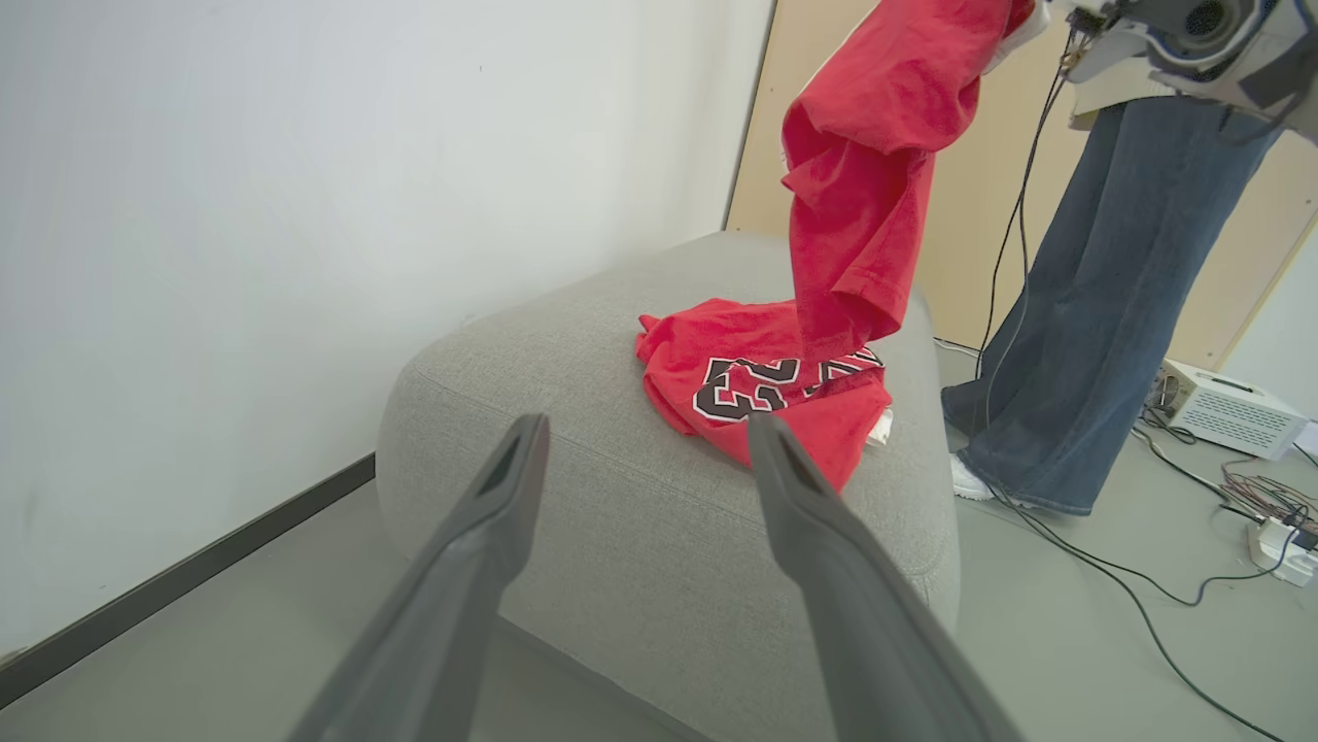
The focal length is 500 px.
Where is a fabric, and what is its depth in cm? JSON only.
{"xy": [1159, 176], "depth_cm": 68.8}
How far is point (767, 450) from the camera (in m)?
0.096
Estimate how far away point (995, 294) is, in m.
1.638
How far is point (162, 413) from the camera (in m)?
0.497
